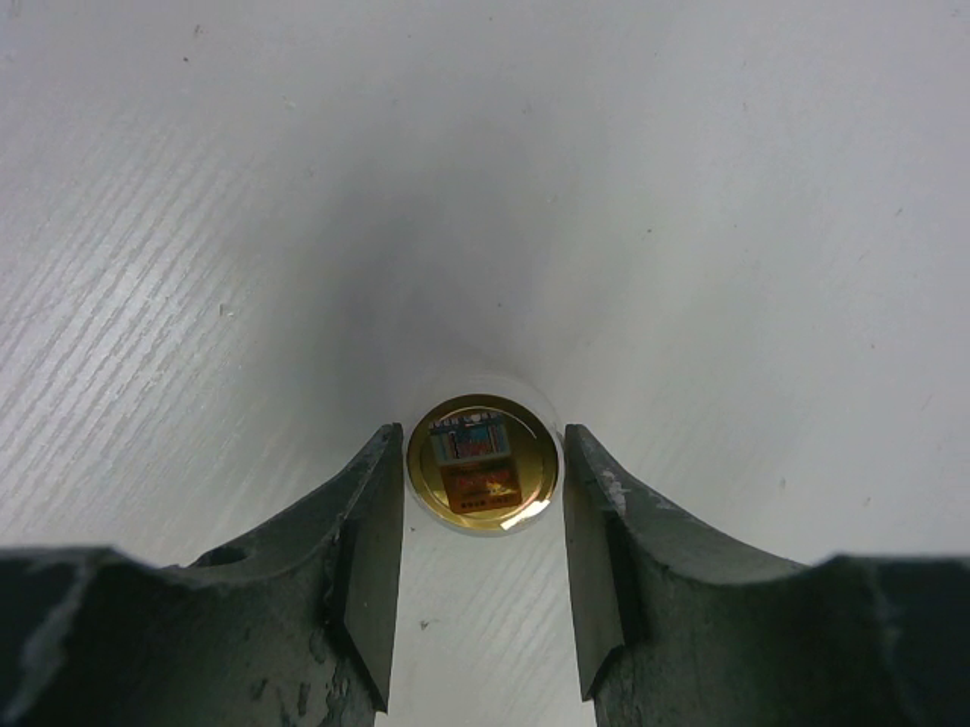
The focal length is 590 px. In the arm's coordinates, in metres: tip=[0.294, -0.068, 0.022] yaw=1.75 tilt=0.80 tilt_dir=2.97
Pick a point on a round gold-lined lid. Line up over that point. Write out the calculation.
Round gold-lined lid: at (482, 458)
Going straight down, the gripper lands at: (484, 438)
Gap right in the image ≈ -0.004 m
Gap up in the image ≈ -0.001 m
Image right, in the arm's axes = (cos(yaw), sin(yaw)) = (cos(1.75), sin(1.75)) = (-0.178, 0.984)
Image up, in the arm's axes = (-sin(yaw), cos(yaw)) = (-0.984, -0.178)
Move = gap right × image right + gap up × image up = -0.004 × (-0.178, 0.984) + (-0.001) × (-0.984, -0.178) = (0.002, -0.004) m
Goal = tip + move = (0.294, -0.068) + (0.002, -0.004) = (0.296, -0.072) m
Length of the move = √(0.002² + (-0.004)²) = 0.004 m
Lined up before the move (within 0.02 m)? 0.004 < 0.02, so yes
